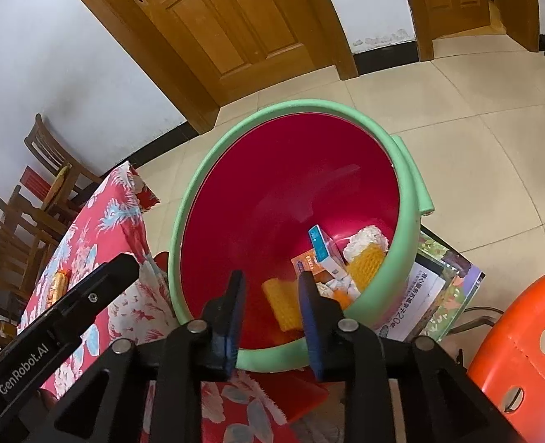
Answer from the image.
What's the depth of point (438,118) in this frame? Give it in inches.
30.2 in
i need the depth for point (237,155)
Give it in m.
0.293 m
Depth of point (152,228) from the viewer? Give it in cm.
124.3 cm
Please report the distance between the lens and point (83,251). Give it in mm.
306 mm
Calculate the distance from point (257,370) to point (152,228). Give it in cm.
126.7 cm
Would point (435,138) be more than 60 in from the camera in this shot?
no
